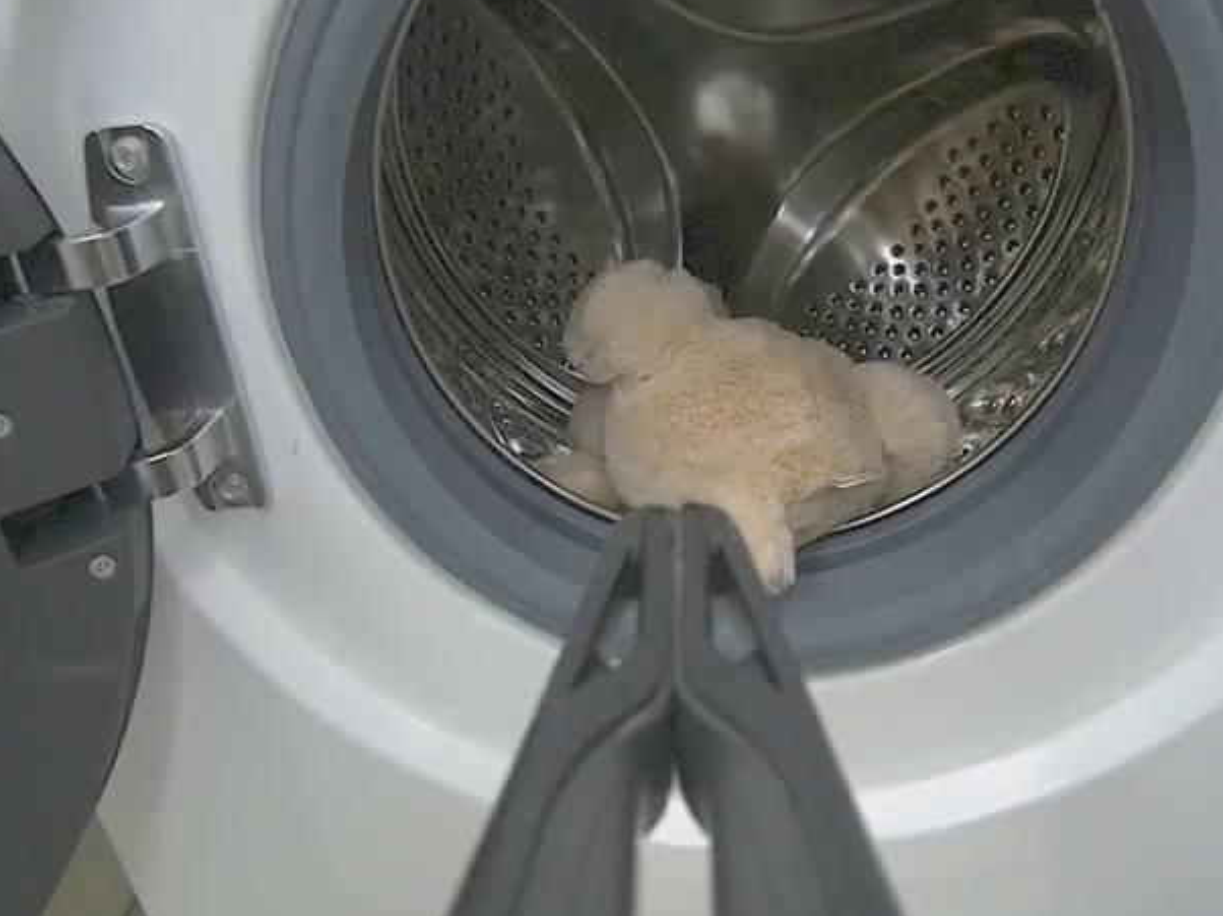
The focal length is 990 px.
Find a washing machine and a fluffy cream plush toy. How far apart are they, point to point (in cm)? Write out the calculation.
Washing machine: pixel (47, 131), depth ≈ 31.3 cm
Fluffy cream plush toy: pixel (734, 419), depth ≈ 44.0 cm
Gap in the image plane ≈ 24.1 cm
Depth gap = 44.0 - 31.3 = 12.7 cm
Straight-line distance = √(gap in the image plane² + depth gap²) = √(24.1² + 12.7²) = 27.2 cm
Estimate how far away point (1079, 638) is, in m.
0.406
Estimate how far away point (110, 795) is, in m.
0.447
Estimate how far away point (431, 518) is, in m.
0.390
